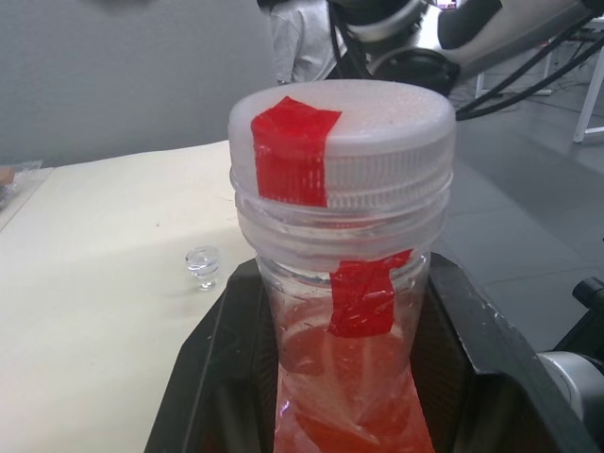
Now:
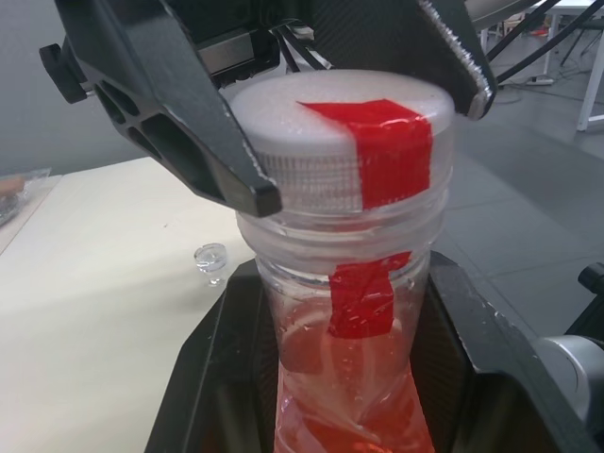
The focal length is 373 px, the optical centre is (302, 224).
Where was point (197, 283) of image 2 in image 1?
[189, 286]
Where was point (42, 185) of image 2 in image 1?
[33, 177]
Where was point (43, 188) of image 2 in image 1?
[34, 180]
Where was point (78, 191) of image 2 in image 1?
[71, 184]
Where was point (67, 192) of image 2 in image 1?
[59, 186]
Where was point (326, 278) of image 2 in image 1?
moved
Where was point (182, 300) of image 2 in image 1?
[173, 303]
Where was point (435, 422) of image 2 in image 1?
on the gripper
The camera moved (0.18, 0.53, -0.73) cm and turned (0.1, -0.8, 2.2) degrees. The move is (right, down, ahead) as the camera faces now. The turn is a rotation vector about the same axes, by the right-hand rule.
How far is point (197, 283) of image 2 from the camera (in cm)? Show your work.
Match in image 1: (189, 286)
Lens distortion: small
Without the rotation = (189, 286) rotated by (-0.1, 0.8, -2.2) degrees = (197, 291)
Parallax in y = 291 - 283 = 8 px, too small to triangulate
Depth by eye: about 32.9 cm
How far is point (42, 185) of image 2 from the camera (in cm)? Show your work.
Match in image 1: (33, 177)
Lens distortion: small
Without the rotation = (33, 177) rotated by (-0.1, 0.8, -2.2) degrees = (39, 188)
Parallax in x = 39 - 42 = -3 px, too small to triangulate
Depth by eye: about 56.9 cm
